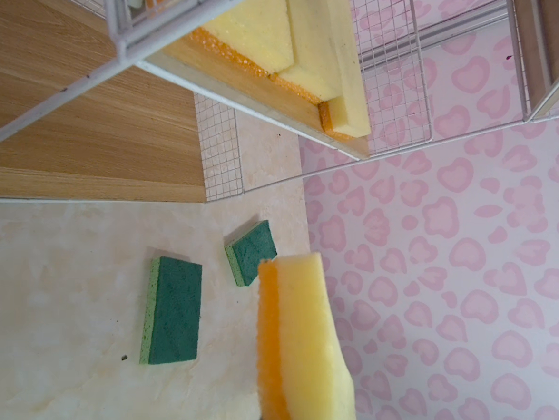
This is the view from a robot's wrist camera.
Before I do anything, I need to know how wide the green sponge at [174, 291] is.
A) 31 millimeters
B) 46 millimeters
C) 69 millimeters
C)
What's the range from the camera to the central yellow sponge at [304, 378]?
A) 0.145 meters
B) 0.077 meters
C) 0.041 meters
B)
